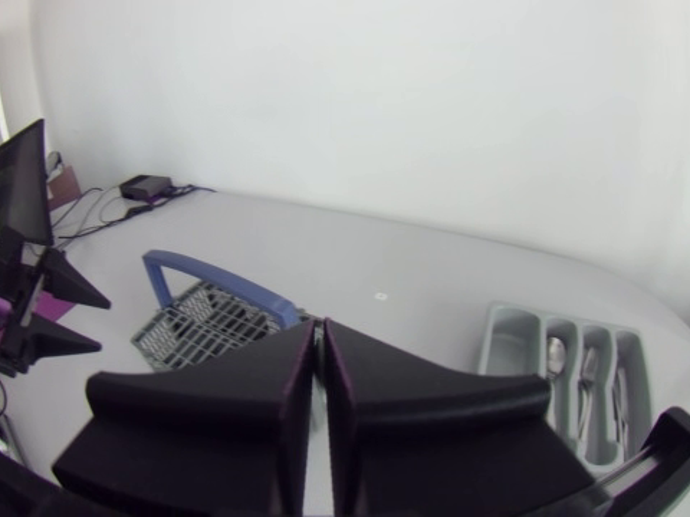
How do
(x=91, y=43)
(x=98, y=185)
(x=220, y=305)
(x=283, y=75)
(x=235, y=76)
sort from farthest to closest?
(x=98, y=185) > (x=91, y=43) > (x=235, y=76) > (x=283, y=75) > (x=220, y=305)

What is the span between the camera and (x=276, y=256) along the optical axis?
68.7 cm

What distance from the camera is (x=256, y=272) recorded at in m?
0.646

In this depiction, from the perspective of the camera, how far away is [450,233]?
0.731 metres

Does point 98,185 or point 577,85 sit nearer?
point 577,85

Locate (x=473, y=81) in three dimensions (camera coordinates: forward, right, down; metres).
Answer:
(0.541, 0.260, -0.345)

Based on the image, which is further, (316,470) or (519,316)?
(519,316)

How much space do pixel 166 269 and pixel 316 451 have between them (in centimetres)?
53.3

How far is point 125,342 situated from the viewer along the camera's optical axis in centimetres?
47.6

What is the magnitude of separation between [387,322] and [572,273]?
0.431 metres

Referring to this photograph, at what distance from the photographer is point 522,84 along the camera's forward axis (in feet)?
1.634

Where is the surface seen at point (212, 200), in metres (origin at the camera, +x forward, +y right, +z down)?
(0.967, -0.421, -0.183)

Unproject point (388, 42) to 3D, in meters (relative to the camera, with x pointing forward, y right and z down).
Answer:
(0.564, 0.098, -0.443)

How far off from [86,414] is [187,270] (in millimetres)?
343

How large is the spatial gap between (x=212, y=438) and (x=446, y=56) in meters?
0.689

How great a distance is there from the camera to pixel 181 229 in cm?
82.1

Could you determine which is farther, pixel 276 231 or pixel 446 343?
pixel 276 231

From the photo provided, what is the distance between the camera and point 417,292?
57.3 centimetres

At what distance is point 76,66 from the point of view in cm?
103.1

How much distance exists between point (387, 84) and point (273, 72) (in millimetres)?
297

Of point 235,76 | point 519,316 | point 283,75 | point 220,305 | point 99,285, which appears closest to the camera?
point 220,305

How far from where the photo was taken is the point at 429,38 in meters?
0.526

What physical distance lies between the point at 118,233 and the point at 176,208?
0.677ft
